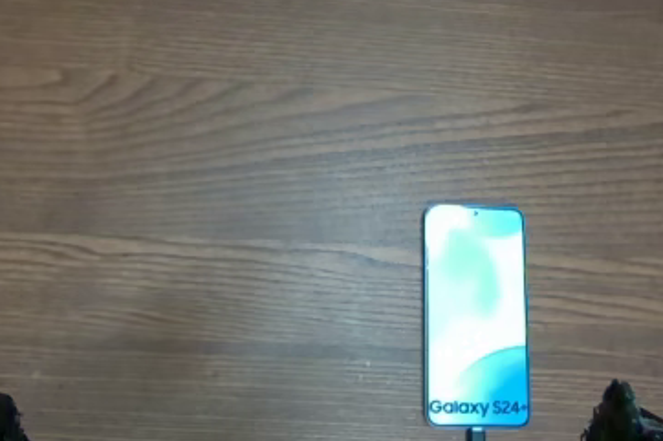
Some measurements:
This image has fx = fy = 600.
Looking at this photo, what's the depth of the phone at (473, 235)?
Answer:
44.1 centimeters
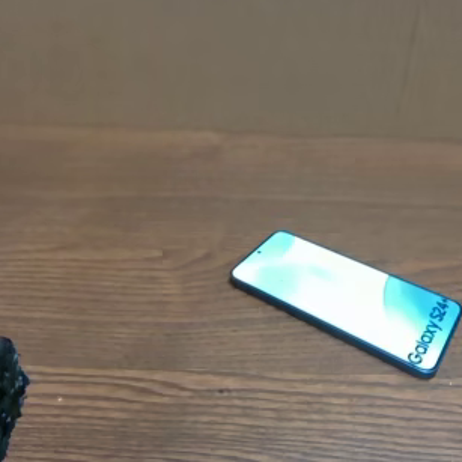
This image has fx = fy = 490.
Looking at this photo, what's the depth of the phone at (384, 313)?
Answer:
33.9 centimeters
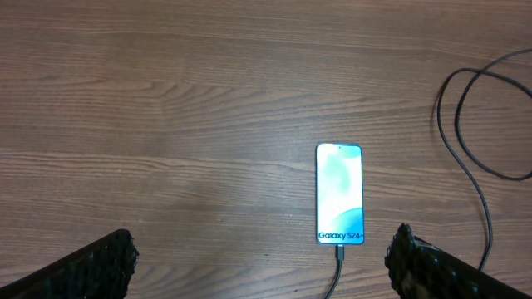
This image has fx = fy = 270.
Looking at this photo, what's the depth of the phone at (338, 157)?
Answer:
44.1 centimeters
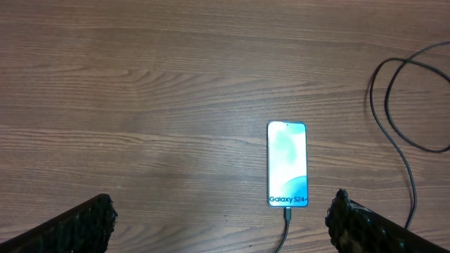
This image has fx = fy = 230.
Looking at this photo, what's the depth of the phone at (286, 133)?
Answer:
44.1 centimeters
